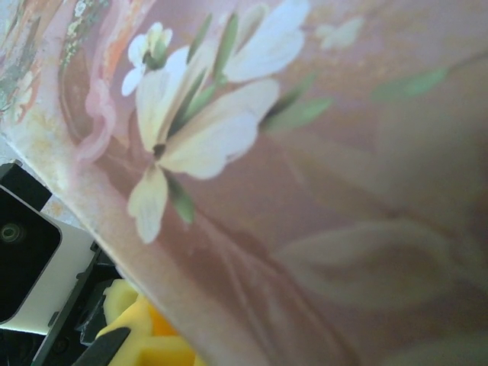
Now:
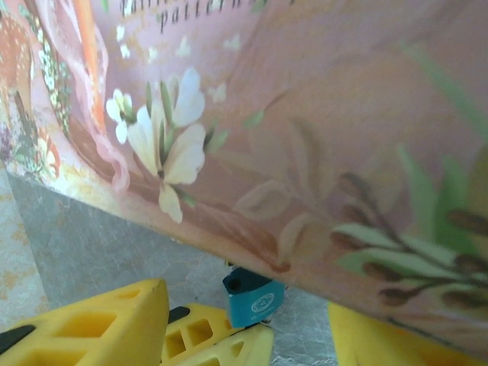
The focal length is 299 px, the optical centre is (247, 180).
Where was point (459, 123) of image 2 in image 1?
out of view
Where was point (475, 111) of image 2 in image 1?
out of view
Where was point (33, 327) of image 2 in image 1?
on the gripper
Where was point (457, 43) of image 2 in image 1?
out of view
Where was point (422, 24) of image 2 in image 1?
out of view
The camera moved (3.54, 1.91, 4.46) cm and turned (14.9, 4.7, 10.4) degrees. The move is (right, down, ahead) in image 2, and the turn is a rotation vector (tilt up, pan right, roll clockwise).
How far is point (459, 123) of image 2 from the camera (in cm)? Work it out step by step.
Same point in image 1: out of view, so can't triangulate
Depth by eye ≈ 3.3 cm
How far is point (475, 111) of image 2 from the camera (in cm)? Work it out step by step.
Same point in image 1: out of view, so can't triangulate
Depth by eye ≈ 3.3 cm
